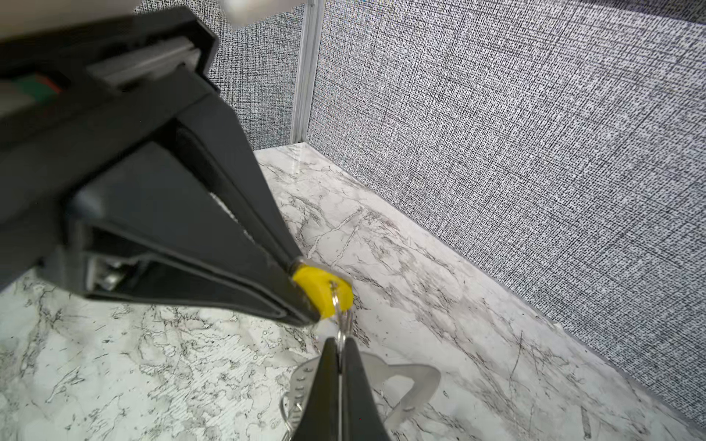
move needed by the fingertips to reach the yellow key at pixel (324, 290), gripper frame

About 0.5 cm to the left, 2.4 cm up and 0.6 cm forward.

